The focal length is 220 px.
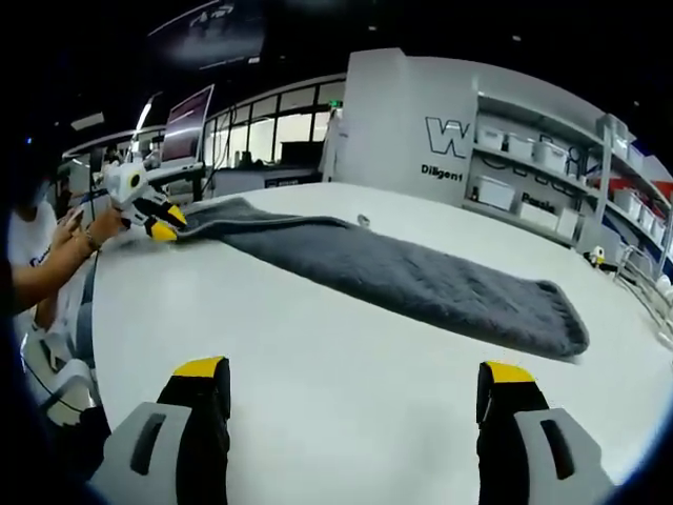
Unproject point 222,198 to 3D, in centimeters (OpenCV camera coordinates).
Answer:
(-44.8, -22.7, 67.3)

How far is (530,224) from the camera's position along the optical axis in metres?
1.618

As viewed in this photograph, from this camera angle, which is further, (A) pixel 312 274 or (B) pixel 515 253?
(B) pixel 515 253

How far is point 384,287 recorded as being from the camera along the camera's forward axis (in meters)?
0.238

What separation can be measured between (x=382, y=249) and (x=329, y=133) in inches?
104.51

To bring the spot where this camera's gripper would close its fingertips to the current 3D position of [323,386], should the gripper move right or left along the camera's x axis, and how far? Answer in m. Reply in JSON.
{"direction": "left", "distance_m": 0.028}

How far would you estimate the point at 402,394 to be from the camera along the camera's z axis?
0.425 ft

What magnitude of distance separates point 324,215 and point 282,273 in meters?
0.297

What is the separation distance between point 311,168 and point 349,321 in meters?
2.790

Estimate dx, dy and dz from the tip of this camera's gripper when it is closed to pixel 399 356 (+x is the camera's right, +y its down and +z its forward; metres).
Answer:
(0.028, 0.019, 0.035)

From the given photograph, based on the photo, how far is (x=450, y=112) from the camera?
78.89 inches

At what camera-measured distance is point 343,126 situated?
2.498 m

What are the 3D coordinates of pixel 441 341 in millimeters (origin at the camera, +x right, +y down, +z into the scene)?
(82, 71, 179)

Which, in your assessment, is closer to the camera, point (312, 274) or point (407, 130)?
point (312, 274)

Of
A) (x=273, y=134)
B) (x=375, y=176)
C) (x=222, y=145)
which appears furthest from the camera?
(x=222, y=145)

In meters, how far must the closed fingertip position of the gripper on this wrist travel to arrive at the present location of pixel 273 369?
0.068

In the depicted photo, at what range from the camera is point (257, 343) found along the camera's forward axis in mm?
157

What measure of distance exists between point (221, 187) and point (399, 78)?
2751mm

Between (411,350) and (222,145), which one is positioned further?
(222,145)

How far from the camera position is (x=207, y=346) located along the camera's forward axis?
5.56 inches

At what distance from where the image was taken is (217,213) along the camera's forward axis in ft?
1.379

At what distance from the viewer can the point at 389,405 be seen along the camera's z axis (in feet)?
0.396

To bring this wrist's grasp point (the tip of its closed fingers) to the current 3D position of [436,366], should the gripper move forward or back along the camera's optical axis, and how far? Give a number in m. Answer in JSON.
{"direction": "forward", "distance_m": 0.025}

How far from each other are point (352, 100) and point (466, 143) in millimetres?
1545

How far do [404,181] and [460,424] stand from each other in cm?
281.1

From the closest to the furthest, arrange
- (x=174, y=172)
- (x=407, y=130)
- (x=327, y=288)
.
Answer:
(x=327, y=288)
(x=174, y=172)
(x=407, y=130)

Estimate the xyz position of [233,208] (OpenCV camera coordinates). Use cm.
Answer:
(-26.5, -12.4, 45.3)
